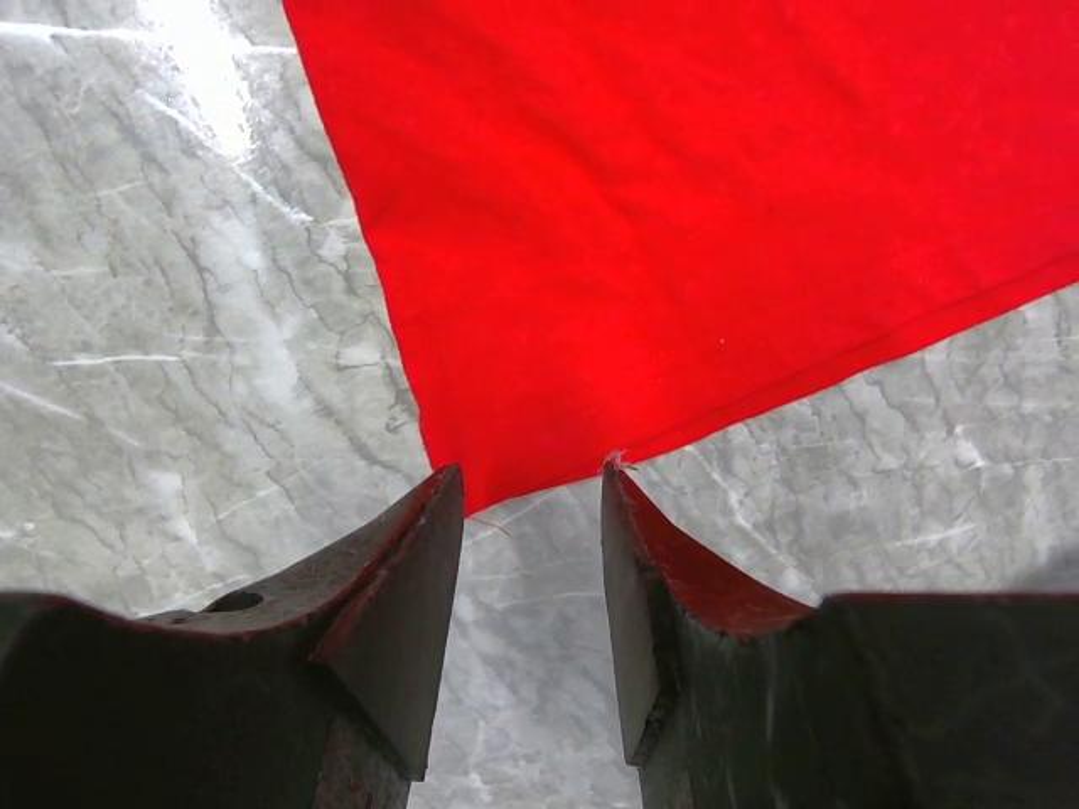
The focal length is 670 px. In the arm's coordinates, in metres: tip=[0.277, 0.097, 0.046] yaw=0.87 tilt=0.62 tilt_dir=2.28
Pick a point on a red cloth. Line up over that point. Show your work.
Red cloth: pixel (653, 219)
Where the gripper would land: (520, 432)
Gap right in the image ≈ 0.035 m
Gap up in the image ≈ 0.057 m
Image right, in the arm's axes = (cos(yaw), sin(yaw)) = (cos(0.87), sin(0.87)) = (0.645, 0.764)
Image up, in the arm's axes = (-sin(yaw), cos(yaw)) = (-0.764, 0.645)
Move = gap right × image right + gap up × image up = 0.035 × (0.645, 0.764) + 0.057 × (-0.764, 0.645) = (-0.021, 0.064) m
Target = tip + move = (0.277, 0.097) + (-0.021, 0.064) = (0.256, 0.161) m
Distance to move = √((-0.021)² + 0.064²) = 0.067 m
Lined up before moving (within 0.02 m)? 0.067 ≥ 0.02, so no
